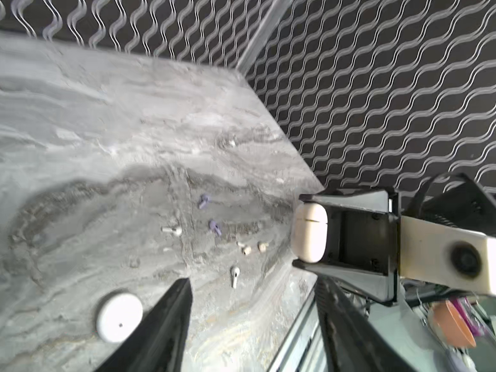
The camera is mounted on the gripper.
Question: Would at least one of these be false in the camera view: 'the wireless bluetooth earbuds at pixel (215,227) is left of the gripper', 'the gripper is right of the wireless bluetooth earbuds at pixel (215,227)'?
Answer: no

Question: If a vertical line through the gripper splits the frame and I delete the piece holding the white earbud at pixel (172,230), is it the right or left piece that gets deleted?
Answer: left

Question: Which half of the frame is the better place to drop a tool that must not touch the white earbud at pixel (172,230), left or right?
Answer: right

